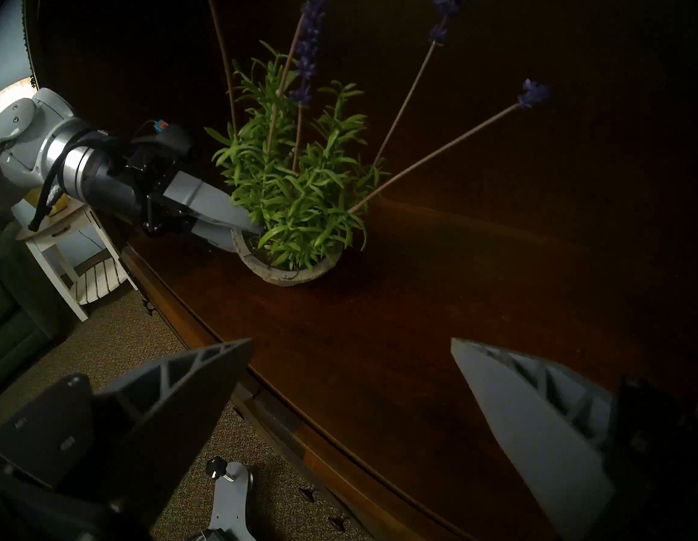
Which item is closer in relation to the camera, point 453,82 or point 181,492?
point 453,82

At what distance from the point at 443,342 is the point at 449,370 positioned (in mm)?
24

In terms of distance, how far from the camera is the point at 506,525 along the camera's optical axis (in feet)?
0.408

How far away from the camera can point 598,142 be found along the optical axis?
21.6 centimetres

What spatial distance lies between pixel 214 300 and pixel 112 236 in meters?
0.311

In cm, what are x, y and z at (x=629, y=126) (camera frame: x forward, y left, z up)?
(19.1, -23.2, 11.8)

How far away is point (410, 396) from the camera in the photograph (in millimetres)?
193

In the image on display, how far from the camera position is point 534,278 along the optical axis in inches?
10.01

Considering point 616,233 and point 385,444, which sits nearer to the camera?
point 385,444

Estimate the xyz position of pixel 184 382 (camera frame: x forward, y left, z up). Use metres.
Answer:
(0.070, 0.041, -0.028)

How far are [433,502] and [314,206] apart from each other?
0.189 metres

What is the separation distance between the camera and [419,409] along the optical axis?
185mm

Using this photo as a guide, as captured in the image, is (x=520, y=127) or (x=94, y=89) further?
(x=94, y=89)

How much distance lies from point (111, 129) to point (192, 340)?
395 millimetres

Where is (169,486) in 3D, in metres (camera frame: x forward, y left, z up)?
(0.060, 0.042, -0.051)

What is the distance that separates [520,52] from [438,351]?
264 mm

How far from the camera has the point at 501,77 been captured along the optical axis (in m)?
0.241

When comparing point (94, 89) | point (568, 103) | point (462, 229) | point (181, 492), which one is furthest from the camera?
point (181, 492)

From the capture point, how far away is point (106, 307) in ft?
5.350

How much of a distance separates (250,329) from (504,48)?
1.116 ft

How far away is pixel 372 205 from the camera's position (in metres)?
0.413

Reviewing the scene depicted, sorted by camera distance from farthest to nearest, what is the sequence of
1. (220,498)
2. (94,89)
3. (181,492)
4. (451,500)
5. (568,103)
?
(181,492) → (220,498) → (94,89) → (568,103) → (451,500)

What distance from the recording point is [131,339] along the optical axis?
4.549ft
